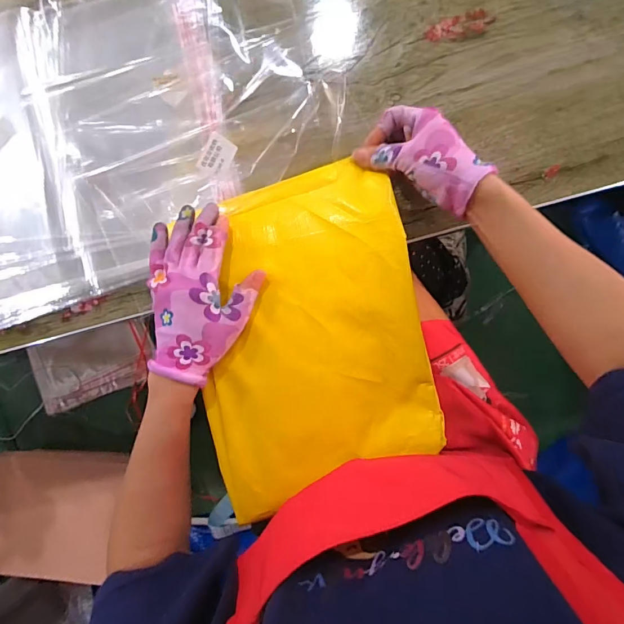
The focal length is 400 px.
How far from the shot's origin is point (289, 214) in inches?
15.73

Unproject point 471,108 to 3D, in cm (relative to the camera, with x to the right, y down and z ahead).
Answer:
(17.6, -22.4, 44.4)

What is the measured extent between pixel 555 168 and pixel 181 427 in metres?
0.472

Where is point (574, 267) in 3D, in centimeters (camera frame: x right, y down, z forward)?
(22.4, -3.8, 34.4)

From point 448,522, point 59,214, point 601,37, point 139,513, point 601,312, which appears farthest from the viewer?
point 59,214

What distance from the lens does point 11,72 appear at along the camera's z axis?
0.514 m

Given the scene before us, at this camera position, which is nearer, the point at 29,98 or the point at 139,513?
the point at 139,513

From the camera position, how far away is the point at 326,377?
1.285ft

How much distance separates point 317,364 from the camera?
1.285 feet

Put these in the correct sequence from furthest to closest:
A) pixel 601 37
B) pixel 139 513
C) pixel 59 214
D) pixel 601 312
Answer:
pixel 59 214
pixel 601 37
pixel 139 513
pixel 601 312

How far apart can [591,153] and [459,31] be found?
19.6 cm

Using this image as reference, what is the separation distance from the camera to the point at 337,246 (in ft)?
1.276

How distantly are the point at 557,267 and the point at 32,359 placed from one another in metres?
1.142

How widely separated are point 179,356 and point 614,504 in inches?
13.58

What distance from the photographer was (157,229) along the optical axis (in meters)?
0.402

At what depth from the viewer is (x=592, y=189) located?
427 millimetres

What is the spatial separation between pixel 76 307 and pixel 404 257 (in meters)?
0.412

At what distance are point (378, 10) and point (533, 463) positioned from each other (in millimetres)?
553

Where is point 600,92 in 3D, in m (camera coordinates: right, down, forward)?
(0.305, -0.232, 0.426)

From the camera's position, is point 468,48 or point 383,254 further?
point 468,48

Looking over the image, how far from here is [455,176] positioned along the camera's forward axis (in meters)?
0.362

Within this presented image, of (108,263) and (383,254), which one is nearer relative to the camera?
(383,254)

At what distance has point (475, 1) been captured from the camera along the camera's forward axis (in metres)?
0.447
